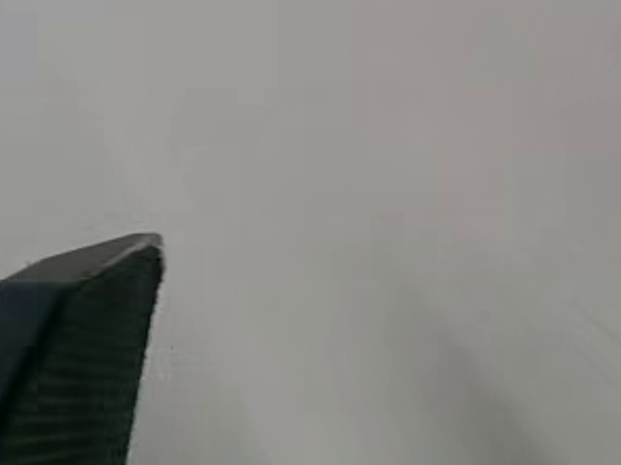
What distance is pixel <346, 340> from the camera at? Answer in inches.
6.8 in

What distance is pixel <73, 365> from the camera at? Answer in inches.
2.9 in

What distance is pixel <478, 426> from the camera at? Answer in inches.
6.3 in

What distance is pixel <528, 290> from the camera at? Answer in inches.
6.9 in

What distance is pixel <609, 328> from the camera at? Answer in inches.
6.5 in

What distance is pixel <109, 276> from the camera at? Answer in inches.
3.4 in

